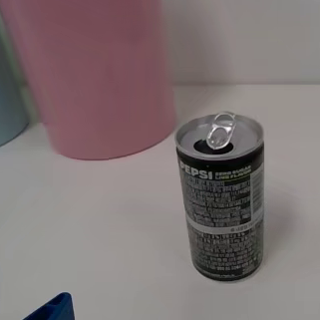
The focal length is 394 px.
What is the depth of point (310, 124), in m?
0.44
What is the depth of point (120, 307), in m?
0.26
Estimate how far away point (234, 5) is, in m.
0.48
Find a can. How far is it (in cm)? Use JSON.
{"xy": [221, 201], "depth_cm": 22.5}
